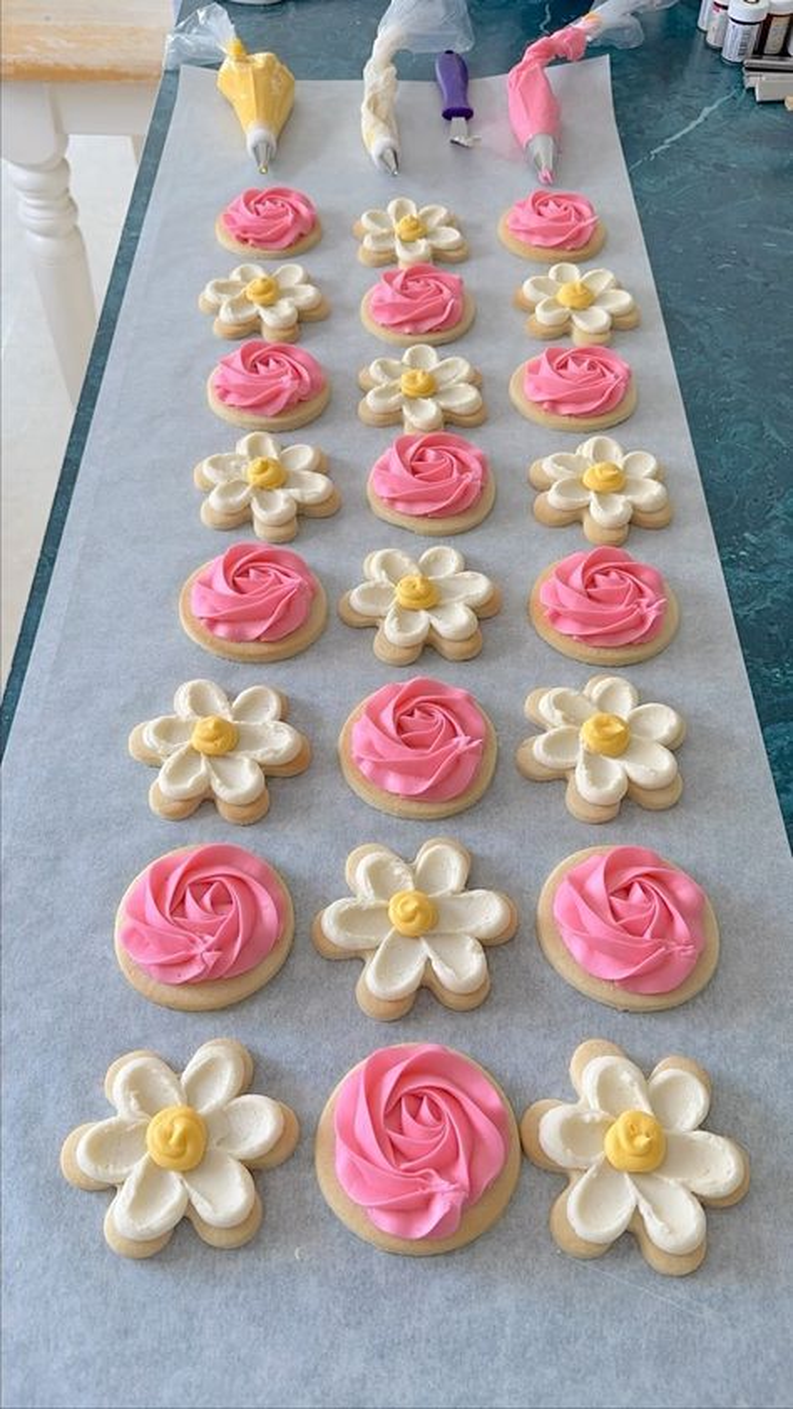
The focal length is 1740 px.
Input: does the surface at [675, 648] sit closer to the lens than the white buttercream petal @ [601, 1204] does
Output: no
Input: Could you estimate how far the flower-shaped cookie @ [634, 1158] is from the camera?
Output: Roughly 59.3cm from the viewpoint.
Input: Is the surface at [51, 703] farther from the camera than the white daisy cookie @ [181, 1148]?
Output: yes
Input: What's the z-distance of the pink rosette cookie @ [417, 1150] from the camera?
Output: The camera is 59.4cm from the pink rosette cookie @ [417, 1150].
